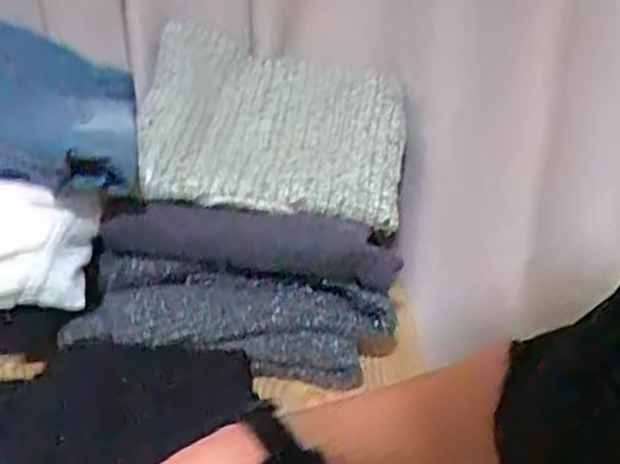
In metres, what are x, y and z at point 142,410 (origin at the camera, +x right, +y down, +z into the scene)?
(-0.127, 0.136, 0.564)

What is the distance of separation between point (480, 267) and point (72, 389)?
1.252 ft

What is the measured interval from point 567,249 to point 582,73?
0.526 feet

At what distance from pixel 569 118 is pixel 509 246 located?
12.7cm

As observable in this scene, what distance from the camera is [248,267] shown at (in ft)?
1.918

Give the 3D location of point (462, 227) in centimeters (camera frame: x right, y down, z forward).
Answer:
(14.1, -0.4, 70.8)

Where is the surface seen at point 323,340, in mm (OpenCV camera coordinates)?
(11, 85, 588)

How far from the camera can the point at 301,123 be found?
0.693 m

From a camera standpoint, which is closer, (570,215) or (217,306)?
(217,306)

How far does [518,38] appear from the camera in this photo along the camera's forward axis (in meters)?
0.674

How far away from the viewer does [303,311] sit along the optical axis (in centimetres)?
58.6

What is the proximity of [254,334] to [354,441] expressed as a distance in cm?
18.8

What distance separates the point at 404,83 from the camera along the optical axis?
0.714 metres

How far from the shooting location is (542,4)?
0.668m

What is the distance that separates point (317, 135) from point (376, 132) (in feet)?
0.177

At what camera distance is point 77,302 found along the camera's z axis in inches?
23.05

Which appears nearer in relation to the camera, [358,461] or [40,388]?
[358,461]

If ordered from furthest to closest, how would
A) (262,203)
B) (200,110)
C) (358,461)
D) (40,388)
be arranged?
(200,110) → (262,203) → (40,388) → (358,461)

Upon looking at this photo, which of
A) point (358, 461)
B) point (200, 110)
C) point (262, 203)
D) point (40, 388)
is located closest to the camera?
point (358, 461)

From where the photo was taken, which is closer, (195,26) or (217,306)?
(217,306)

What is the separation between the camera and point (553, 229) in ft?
2.361

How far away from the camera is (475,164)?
0.701m

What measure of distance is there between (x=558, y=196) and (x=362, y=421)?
38.5 cm
